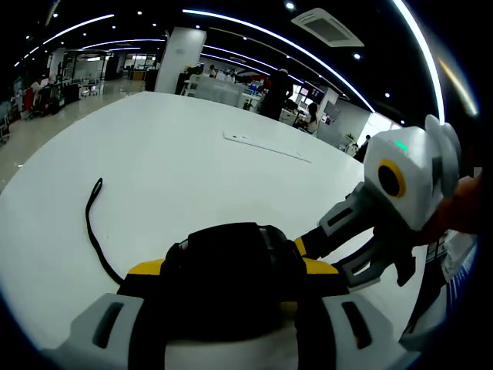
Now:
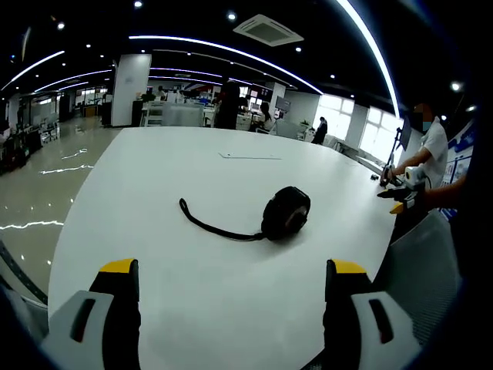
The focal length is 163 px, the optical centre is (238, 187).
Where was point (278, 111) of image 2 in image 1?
[326, 116]
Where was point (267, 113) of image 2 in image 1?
[314, 115]
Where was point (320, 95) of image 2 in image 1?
[371, 112]
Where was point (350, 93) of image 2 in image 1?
[401, 118]
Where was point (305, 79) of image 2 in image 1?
[359, 91]
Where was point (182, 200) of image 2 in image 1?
[101, 180]
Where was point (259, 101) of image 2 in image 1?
[309, 101]
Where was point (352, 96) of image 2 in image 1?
[402, 122]
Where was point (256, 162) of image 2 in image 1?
[268, 155]
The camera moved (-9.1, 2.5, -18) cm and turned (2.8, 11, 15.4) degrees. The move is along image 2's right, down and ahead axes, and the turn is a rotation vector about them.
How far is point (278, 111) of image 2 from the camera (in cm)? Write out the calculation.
Same point in image 1: (326, 116)
Lens distortion: too large to triangulate
Depth ≈ 435.3 cm
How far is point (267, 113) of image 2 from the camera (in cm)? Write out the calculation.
Same point in image 1: (314, 115)
Lens distortion: too large to triangulate
Depth ≈ 320.4 cm
